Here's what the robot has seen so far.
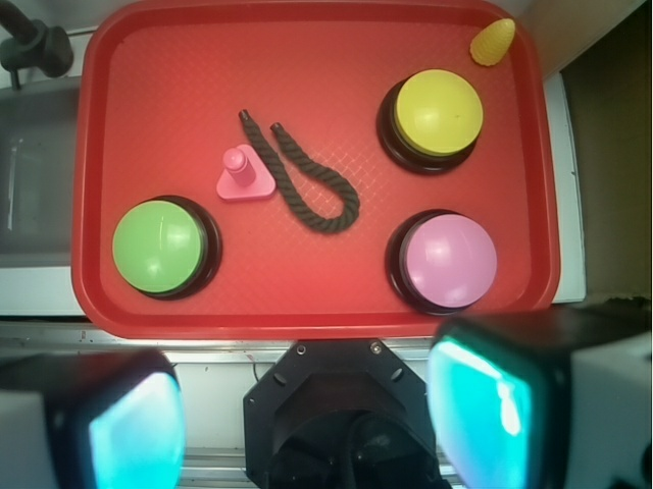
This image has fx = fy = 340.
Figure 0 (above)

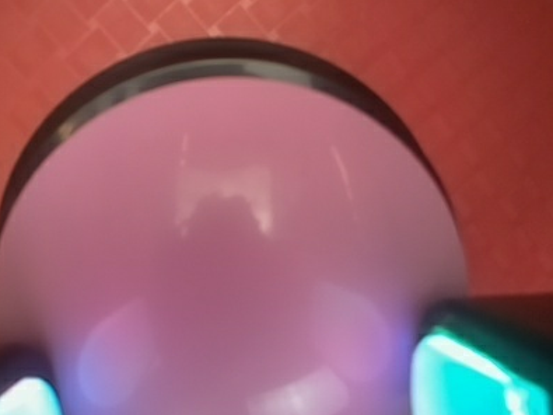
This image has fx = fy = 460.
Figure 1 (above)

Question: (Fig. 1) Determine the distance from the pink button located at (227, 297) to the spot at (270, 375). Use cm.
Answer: approximately 1.4 cm

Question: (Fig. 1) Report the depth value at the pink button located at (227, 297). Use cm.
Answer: approximately 6.6 cm

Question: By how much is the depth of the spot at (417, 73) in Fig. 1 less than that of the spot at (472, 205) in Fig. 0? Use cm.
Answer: 19.5 cm

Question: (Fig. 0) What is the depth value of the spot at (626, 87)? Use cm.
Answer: approximately 24.2 cm

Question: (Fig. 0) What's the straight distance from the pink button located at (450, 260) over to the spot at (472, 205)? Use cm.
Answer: approximately 6.9 cm

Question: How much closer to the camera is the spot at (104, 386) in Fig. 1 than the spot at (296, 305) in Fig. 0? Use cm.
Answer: 22.2 cm

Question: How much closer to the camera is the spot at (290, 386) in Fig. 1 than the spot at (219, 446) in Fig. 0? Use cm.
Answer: 21.4 cm

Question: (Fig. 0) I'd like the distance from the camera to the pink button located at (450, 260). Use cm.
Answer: approximately 25.6 cm

